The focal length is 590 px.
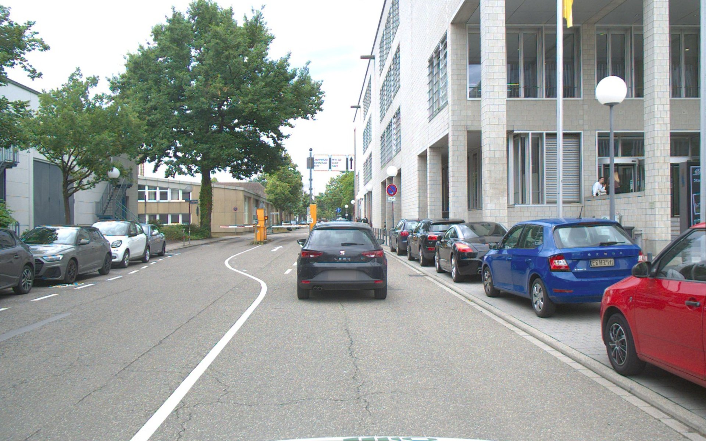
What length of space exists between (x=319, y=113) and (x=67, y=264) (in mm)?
37528

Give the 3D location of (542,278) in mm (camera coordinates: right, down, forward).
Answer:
(2846, 903, 9174)

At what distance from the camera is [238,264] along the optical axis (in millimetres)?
20303

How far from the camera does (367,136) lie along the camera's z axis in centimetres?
7302

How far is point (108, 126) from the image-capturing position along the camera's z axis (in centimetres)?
2839

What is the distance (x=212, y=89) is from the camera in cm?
4178

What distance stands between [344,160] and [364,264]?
29399 millimetres

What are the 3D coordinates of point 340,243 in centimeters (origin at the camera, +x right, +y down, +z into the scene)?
(-33, 46, 1061)

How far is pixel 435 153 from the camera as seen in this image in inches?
1180

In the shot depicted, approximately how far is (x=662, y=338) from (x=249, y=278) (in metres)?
11.7

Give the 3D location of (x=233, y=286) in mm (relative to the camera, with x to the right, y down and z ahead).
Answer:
(-2858, 1496, 13506)

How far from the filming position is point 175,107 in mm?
44347

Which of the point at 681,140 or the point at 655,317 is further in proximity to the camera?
the point at 681,140

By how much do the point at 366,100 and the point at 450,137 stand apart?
5326 cm

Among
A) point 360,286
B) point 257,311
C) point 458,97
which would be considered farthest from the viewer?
point 458,97

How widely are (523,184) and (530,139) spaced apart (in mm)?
2878

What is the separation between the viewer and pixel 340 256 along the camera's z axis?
34.6 feet

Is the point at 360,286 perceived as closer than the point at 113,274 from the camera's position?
Yes

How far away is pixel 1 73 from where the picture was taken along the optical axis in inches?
696

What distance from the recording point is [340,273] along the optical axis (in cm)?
1036

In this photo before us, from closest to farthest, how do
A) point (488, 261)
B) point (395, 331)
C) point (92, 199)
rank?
1. point (395, 331)
2. point (488, 261)
3. point (92, 199)

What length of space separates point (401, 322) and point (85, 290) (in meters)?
8.26

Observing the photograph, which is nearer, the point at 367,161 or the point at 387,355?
the point at 387,355
